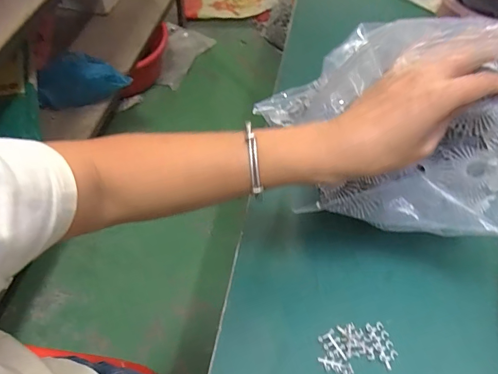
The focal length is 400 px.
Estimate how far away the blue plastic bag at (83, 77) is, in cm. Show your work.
Edges: (37, 88), (130, 77)
True span ≈ 28.5 cm
Span in the image = sqrt((130 - 37)^2 + (88 - 77)^2) = 94 px
Depth = focal length * true span / span in the image = 400 * 28.5 / 94 = 121.3 cm
